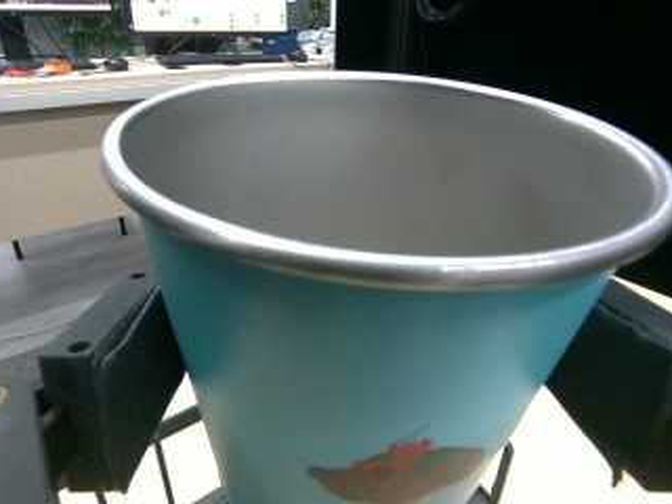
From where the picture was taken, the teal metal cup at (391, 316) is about 5 centimetres away.
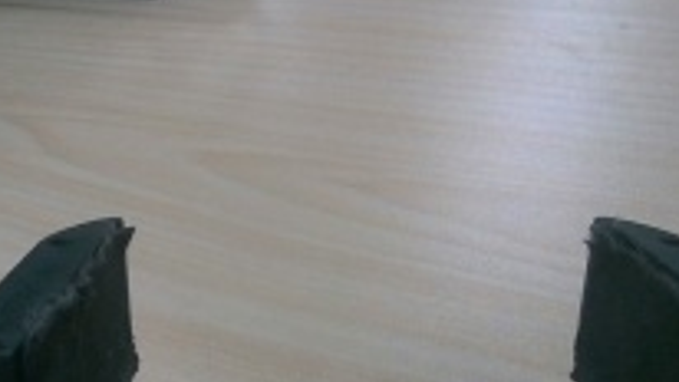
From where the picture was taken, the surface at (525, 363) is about 16 centimetres away.
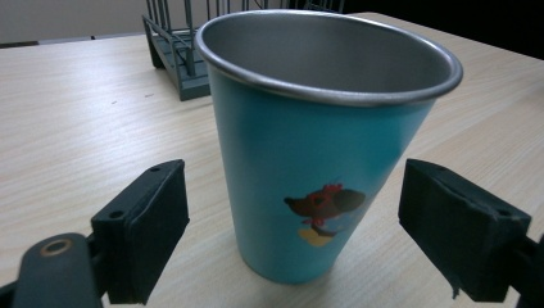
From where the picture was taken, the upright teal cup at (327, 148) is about 8 centimetres away.
